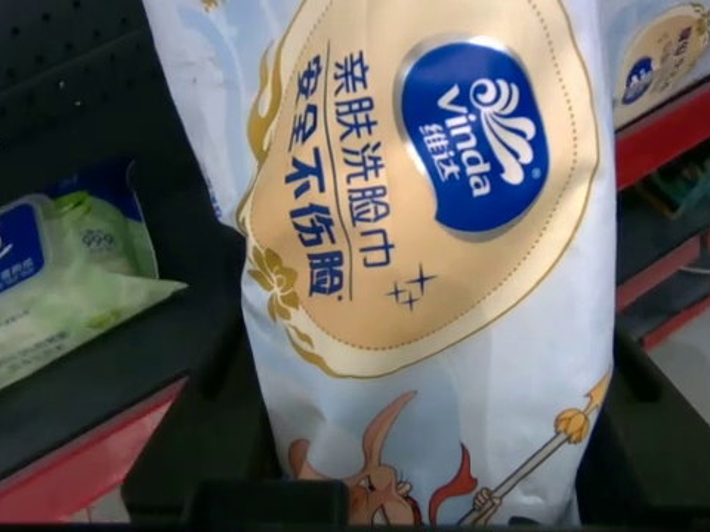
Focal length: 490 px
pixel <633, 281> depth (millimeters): 720
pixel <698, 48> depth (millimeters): 307
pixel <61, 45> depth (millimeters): 411
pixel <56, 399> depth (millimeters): 301
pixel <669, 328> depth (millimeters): 1072
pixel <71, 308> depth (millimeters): 283
